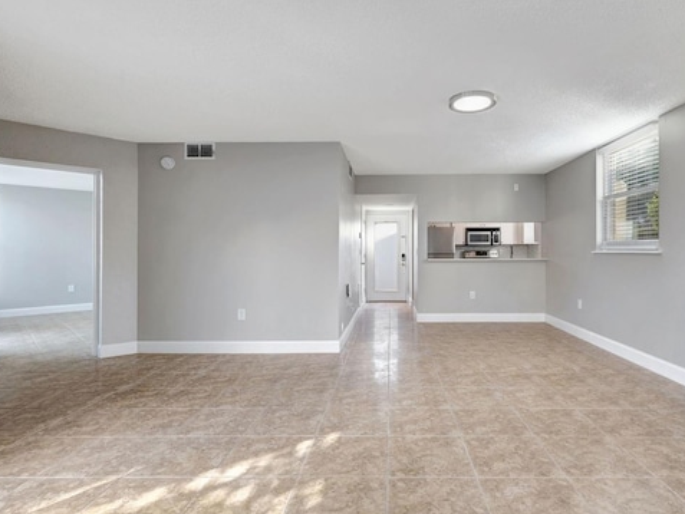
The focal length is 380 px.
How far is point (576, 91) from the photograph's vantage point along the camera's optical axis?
2.72 meters

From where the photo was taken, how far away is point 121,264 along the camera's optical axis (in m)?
4.41

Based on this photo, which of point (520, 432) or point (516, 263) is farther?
point (516, 263)

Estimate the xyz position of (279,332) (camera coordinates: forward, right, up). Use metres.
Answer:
(4.36, -0.69, -0.84)

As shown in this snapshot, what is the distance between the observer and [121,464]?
6.99 feet

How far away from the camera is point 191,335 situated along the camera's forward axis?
446 cm

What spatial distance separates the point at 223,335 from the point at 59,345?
2258mm

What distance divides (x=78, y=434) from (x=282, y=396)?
1.28 metres

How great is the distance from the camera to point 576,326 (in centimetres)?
484

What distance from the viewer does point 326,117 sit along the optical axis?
3.44m

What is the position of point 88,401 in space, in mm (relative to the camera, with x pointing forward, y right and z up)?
(3085, -1922, -1096)

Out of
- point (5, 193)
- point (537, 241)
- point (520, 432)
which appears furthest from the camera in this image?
point (5, 193)

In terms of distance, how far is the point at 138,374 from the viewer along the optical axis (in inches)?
147

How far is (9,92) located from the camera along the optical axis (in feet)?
10.3

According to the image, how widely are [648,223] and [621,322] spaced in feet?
3.55

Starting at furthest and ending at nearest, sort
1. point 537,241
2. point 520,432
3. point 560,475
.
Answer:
point 537,241, point 520,432, point 560,475

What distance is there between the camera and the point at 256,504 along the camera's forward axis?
1740 mm

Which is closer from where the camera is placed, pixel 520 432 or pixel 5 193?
pixel 520 432

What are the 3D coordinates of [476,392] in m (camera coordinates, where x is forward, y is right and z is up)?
(2.99, 1.07, -1.08)

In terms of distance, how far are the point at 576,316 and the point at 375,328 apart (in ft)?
9.09

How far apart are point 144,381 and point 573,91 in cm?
426

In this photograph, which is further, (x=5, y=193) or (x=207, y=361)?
(x=5, y=193)

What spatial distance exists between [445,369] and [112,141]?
14.0 ft
